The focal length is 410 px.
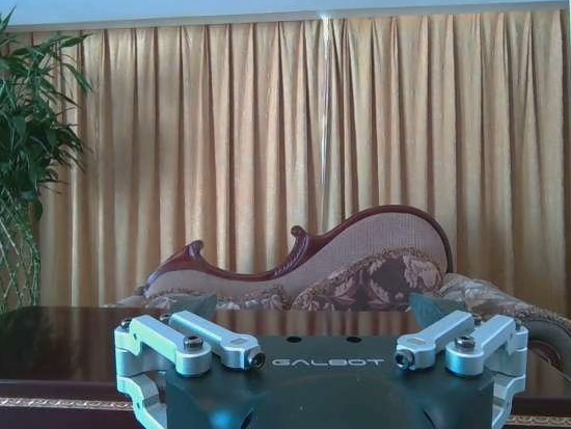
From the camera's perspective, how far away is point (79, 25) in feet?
9.039

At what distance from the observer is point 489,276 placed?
2.629 meters

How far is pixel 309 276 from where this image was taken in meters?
2.156

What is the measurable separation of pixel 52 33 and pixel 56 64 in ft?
0.816

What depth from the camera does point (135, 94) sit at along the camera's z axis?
2.850 meters

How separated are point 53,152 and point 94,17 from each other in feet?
2.991

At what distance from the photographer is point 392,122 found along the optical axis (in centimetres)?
271.3

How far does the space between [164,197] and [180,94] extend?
0.733m

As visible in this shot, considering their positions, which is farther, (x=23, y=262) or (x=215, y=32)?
(x=215, y=32)

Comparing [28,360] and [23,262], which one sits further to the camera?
[23,262]

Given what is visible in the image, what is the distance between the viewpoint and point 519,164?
2.639 meters

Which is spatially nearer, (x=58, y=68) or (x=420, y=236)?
(x=420, y=236)

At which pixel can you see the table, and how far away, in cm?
(38,341), 82.8 cm

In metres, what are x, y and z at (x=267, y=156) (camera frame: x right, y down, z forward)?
(-0.122, -0.396, 2.760)

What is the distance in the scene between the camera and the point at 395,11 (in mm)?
2640

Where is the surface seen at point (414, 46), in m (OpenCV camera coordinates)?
(0.878, -1.143, 2.705)

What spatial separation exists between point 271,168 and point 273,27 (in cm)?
97.4

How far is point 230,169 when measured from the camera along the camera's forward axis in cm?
280.4
